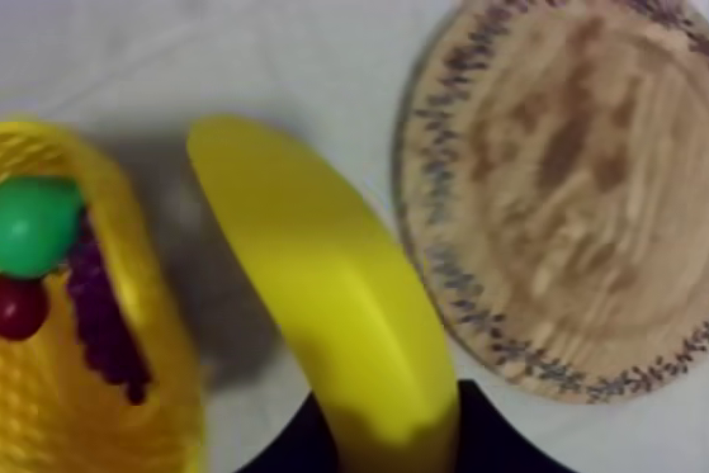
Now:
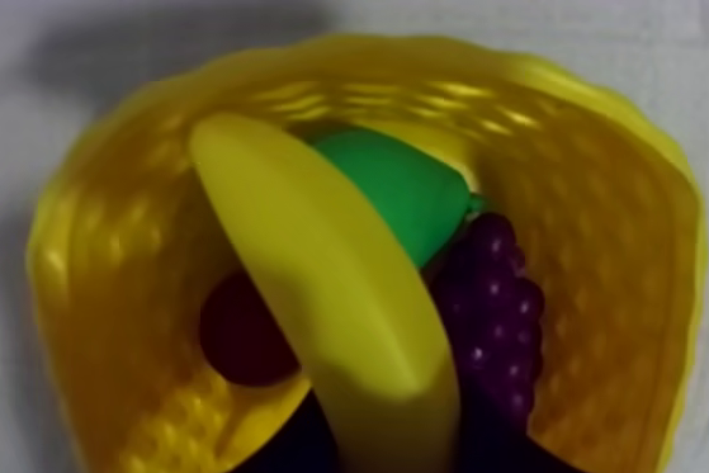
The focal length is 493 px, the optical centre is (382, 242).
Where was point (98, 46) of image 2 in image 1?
out of view
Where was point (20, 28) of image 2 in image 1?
out of view
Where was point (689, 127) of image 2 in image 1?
[298, 97]
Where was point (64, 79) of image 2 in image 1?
out of view
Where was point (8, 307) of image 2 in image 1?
out of view
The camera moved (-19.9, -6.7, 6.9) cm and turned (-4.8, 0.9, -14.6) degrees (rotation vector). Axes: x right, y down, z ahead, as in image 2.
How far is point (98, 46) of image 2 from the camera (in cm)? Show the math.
Match in image 1: out of view, so can't triangulate
Estimated depth ≈ 19.9 cm
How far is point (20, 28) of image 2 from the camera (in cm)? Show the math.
Match in image 1: out of view, so can't triangulate
Estimated depth ≈ 19.3 cm
